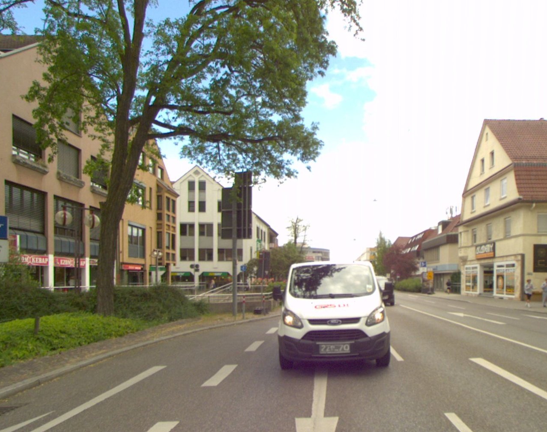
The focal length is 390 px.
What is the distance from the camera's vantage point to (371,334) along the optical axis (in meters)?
5.92

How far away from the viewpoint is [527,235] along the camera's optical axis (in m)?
25.3

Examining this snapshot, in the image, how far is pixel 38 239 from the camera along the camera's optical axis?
22.6 m

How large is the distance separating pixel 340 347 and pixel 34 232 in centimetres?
2165

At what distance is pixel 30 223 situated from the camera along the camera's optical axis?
73.7 feet

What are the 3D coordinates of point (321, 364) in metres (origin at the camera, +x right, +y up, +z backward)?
(0.76, -2.29, -5.69)

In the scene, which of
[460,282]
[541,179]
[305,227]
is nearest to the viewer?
[541,179]

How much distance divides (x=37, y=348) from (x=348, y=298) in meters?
6.61

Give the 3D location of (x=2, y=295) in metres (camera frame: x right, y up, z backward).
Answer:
(-8.12, -2.56, -12.93)

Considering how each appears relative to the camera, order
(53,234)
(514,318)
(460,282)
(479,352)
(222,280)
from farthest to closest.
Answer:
1. (222,280)
2. (460,282)
3. (53,234)
4. (514,318)
5. (479,352)

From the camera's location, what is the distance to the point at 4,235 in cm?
1346

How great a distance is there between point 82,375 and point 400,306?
60.9 ft

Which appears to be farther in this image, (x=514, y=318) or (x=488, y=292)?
(x=488, y=292)

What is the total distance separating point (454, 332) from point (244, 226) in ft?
32.7

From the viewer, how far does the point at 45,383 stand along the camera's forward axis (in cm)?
668

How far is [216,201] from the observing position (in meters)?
55.5

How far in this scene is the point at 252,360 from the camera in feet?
26.8

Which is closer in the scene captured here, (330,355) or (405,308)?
(330,355)

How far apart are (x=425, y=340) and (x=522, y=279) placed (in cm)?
2032

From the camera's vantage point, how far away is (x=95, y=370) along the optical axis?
7.83m

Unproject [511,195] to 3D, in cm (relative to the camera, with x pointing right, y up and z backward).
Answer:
(1800, 159, -2791)

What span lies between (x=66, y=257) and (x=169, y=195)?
45.4 feet

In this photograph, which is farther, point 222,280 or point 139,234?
point 222,280
